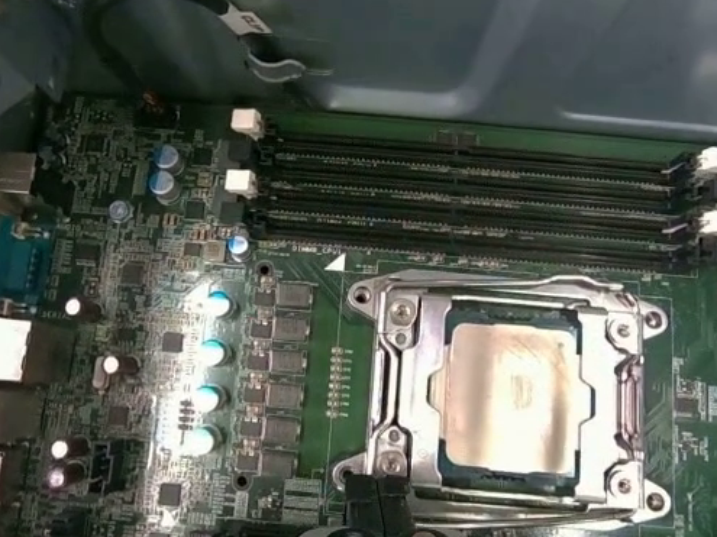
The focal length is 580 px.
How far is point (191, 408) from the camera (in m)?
0.178
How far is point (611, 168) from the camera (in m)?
0.190
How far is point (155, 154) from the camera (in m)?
0.185
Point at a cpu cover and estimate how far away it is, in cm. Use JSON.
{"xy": [407, 390], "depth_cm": 17.4}
